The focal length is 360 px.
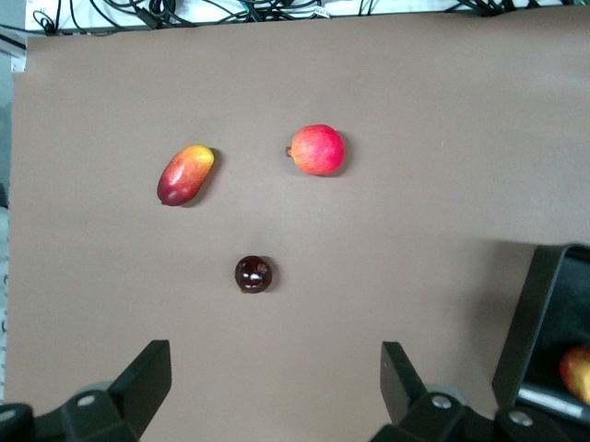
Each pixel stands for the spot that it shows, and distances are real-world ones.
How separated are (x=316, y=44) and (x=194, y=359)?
581 mm

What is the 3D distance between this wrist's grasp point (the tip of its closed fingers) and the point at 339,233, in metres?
0.413

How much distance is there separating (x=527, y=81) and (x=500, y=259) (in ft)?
0.821

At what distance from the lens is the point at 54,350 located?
2.411 ft

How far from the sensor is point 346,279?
567 millimetres

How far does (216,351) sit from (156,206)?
0.285m

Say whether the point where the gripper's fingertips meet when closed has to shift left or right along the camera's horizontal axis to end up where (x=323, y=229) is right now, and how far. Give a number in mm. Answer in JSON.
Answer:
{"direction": "right", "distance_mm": 51}

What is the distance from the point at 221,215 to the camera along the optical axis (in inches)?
24.50

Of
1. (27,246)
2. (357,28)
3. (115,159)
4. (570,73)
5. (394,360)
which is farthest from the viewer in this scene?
(27,246)

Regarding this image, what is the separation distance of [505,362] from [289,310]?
32.2cm

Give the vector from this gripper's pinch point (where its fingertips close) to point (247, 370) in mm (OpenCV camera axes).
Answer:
(-77, 191, 453)

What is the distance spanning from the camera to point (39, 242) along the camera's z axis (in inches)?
29.05

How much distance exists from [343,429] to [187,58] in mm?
687

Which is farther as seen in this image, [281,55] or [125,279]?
[125,279]

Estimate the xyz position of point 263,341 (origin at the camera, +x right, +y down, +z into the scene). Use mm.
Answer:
(-59, 198, 608)

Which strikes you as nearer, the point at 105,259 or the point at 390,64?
the point at 390,64

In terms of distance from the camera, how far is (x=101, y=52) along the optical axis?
68.3cm

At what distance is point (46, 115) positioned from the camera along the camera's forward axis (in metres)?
0.724

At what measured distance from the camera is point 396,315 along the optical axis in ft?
1.793

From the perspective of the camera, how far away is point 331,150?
50.5 centimetres

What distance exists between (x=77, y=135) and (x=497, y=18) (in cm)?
75.5

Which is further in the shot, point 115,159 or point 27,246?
point 27,246

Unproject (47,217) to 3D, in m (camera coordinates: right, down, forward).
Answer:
(-0.516, -0.015, 0.730)

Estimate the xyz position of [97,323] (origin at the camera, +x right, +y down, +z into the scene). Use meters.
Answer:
(-0.398, 0.196, 0.703)

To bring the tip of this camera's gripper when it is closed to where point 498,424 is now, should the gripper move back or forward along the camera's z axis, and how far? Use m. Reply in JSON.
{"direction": "back", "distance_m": 0.068}

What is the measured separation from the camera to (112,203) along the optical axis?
0.684 metres

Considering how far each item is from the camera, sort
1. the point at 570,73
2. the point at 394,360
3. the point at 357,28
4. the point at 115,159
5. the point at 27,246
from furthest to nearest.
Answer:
1. the point at 27,246
2. the point at 115,159
3. the point at 357,28
4. the point at 570,73
5. the point at 394,360
